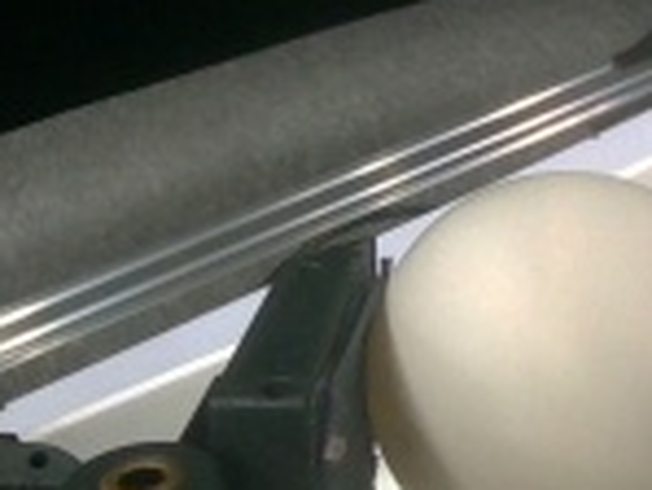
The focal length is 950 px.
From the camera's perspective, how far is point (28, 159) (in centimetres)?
141.8

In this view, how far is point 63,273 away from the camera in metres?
1.280

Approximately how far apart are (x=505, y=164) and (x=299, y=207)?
28.1cm

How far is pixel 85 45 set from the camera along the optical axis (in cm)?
119.8

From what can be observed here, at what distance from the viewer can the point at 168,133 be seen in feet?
4.612

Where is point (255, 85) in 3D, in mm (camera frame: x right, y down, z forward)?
(-96, -235, 1443)

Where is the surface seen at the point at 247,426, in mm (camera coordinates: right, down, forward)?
(-6, 14, 73)

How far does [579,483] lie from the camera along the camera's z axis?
7.8cm

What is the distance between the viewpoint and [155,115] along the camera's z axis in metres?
1.435

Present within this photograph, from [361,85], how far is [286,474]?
4.472 ft

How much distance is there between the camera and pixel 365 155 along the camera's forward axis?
1325 millimetres

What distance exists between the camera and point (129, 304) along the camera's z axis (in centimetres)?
123.0

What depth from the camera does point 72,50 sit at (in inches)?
47.23

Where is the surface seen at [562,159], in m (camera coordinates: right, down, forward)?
(0.099, -0.035, 0.386)
